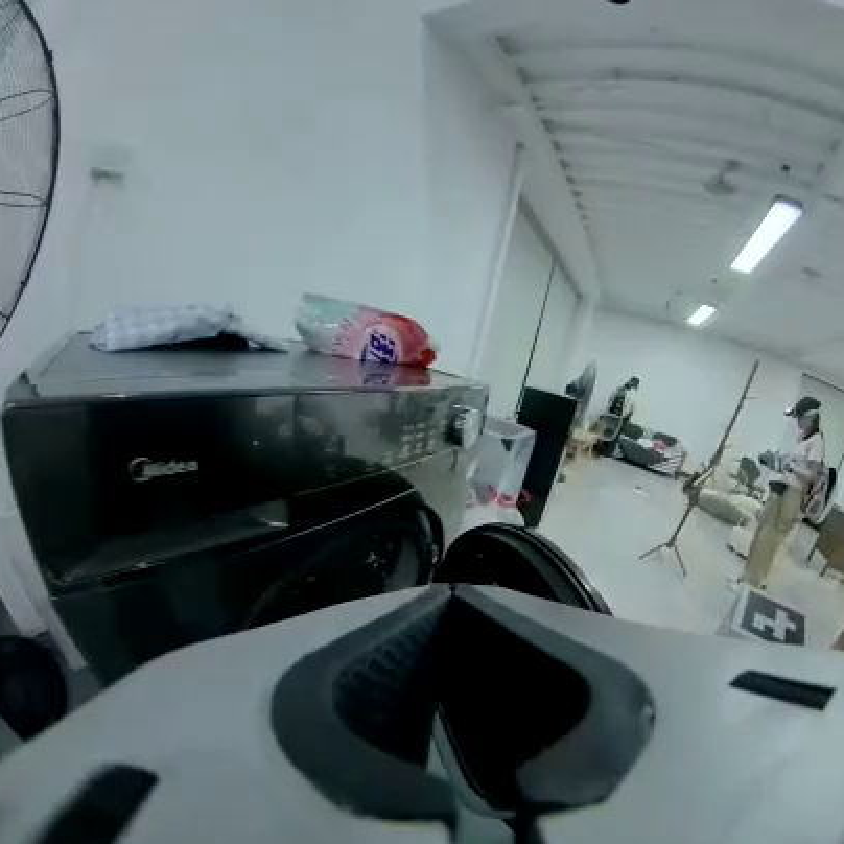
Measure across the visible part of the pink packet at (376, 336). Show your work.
Real span ~ 26.2 cm
Endpoints: (295, 318), (435, 350)
Span in pixels = sqrt((435 - 295)**2 + (350 - 318)**2) = 144 px
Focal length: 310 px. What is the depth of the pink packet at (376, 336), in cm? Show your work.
Depth = focal length * real span / span in pixels = 310 * 26.2 / 144 = 56.4 cm
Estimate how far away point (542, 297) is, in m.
3.372
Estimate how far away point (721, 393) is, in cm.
420.3
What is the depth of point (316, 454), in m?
0.271
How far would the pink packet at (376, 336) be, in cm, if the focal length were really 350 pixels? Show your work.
Depth = focal length * real span / span in pixels = 350 * 26.2 / 144 = 63.7 cm
